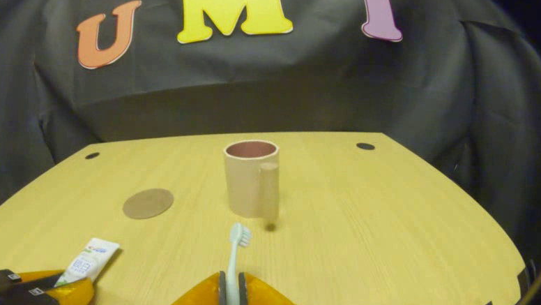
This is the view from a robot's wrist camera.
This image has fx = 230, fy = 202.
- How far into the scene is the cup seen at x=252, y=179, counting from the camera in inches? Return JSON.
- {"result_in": 11.3}
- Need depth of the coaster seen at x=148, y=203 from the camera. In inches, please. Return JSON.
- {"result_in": 13.1}
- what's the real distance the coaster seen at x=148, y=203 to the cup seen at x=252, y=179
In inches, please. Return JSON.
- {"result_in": 7.9}
